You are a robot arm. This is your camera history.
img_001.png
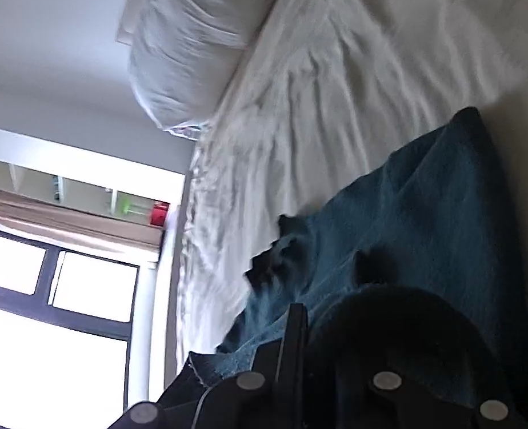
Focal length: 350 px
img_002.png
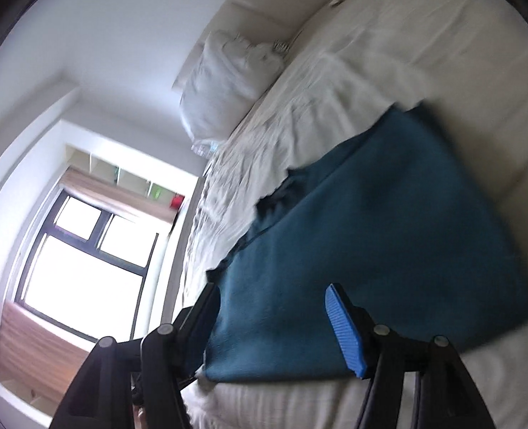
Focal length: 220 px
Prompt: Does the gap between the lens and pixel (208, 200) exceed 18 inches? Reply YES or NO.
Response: YES

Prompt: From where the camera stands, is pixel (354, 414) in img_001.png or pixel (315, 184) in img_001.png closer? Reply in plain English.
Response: Pixel (354, 414) in img_001.png, it seems.

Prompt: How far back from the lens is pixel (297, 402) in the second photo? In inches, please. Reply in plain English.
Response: Depth: 6.1 inches.

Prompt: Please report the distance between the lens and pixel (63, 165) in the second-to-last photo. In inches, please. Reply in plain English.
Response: It's roughly 83.1 inches from the lens.

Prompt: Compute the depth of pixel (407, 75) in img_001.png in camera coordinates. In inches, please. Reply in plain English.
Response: 9.7 inches from the camera.

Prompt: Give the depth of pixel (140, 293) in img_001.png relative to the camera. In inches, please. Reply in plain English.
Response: Roughly 102.5 inches from the viewpoint.

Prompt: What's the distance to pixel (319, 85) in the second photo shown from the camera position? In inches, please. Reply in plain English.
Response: It's 17.5 inches away.

